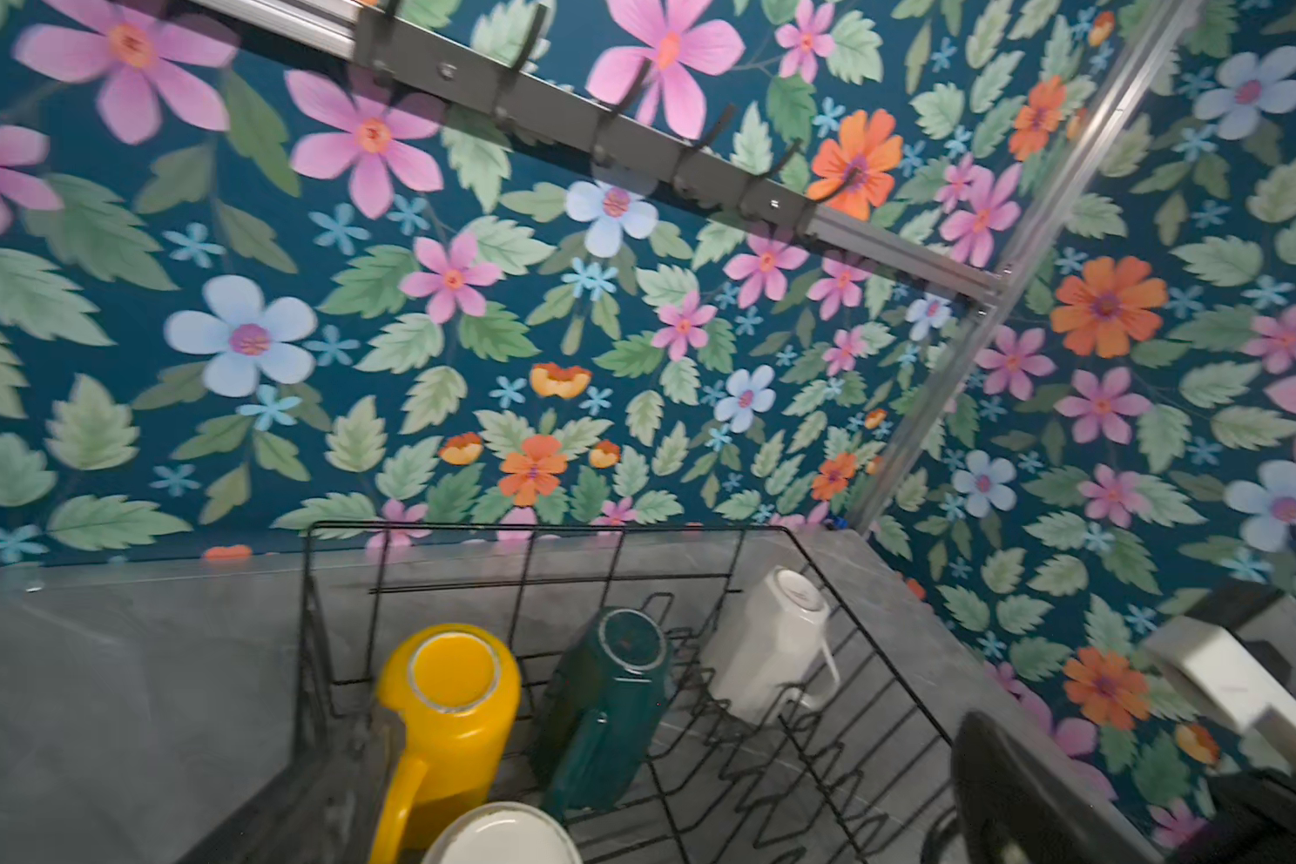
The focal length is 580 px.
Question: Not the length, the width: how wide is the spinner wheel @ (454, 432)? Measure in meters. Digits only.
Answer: no spinner wheel in view

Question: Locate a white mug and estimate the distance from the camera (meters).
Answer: (772, 645), 0.482 meters

